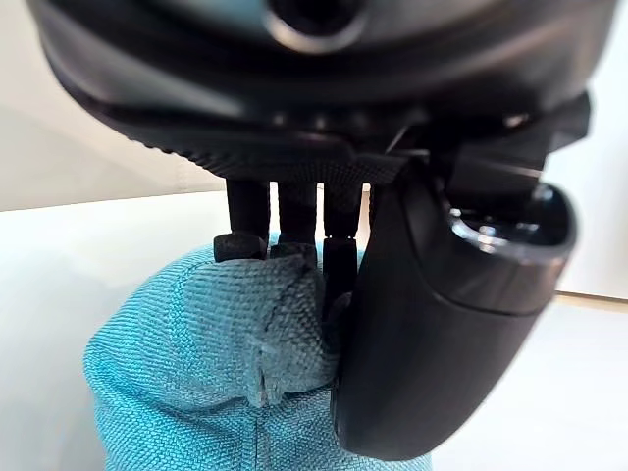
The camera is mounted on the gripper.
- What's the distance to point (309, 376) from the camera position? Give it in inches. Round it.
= 3
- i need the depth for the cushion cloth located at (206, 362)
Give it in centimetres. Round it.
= 8
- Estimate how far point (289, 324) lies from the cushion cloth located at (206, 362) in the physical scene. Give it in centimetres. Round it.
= 3
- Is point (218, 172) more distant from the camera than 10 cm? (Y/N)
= N
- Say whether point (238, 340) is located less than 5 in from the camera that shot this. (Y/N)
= Y
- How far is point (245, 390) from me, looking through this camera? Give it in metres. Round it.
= 0.08
